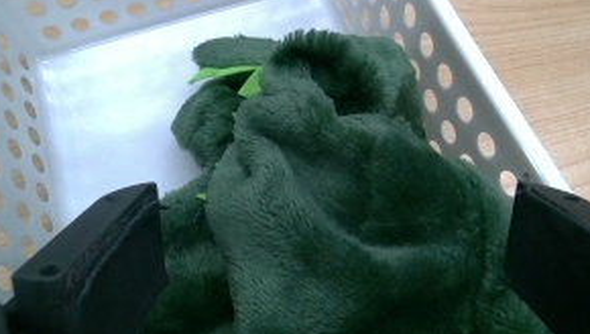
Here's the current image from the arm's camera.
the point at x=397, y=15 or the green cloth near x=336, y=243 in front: the green cloth near x=336, y=243
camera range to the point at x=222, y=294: 13.3 centimetres
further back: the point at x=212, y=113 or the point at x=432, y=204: the point at x=212, y=113
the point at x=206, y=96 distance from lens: 18.1 centimetres
